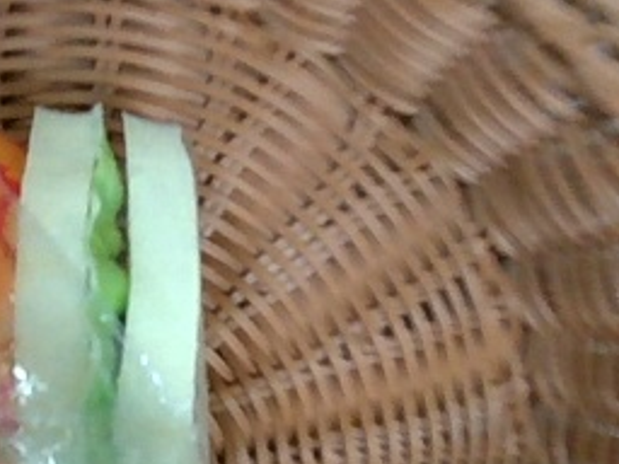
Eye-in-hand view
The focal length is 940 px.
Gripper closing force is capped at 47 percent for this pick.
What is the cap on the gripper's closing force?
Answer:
47 percent
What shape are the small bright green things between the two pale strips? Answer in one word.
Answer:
Round
Need depth of the point at (395, 49) from the camera.
Answer:
Approximately 0.188 m.
What is the distance between the camera and the point at (245, 252)?
Answer:
Its depth is about 0.203 m.
What's the distance from my viewpoint to the basket at (487, 310)?
Answer:
0.212 m or so.
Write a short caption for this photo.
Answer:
A plastic-wrapped item with pale strips and a green filling sits in a brown woven basket.
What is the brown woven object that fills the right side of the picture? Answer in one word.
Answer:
Basket
